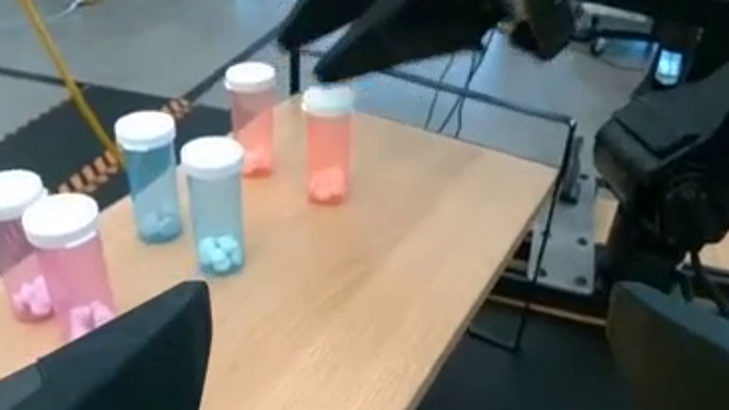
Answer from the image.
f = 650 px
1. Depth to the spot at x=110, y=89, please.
about 273.9cm
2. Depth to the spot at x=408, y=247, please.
about 32.9cm
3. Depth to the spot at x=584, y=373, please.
about 46.0cm
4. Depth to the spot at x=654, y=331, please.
about 9.3cm
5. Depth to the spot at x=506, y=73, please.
about 305.5cm
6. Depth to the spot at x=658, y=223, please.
about 46.3cm
